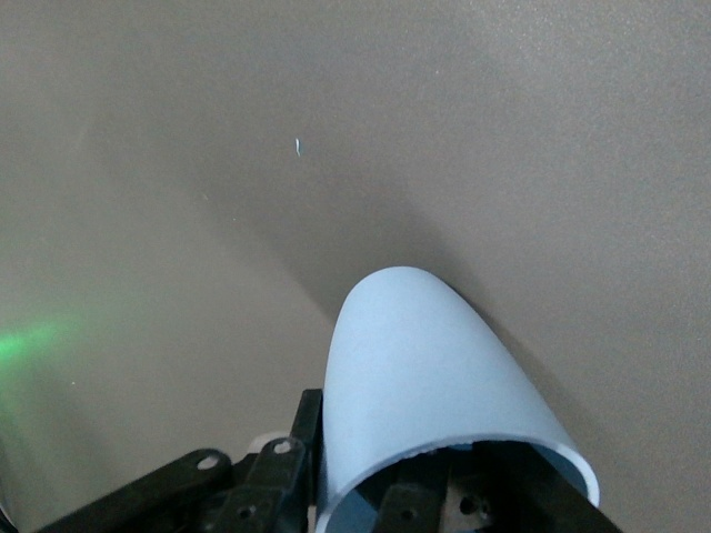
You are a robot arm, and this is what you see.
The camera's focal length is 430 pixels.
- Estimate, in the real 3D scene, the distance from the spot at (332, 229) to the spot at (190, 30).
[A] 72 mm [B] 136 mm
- B
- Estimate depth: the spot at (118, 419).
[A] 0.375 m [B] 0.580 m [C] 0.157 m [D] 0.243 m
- A
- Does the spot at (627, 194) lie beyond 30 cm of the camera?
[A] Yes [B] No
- B
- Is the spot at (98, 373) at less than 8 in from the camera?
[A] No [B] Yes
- A
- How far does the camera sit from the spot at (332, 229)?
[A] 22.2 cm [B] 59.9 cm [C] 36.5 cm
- A
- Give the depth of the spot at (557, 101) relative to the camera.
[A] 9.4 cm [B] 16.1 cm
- B
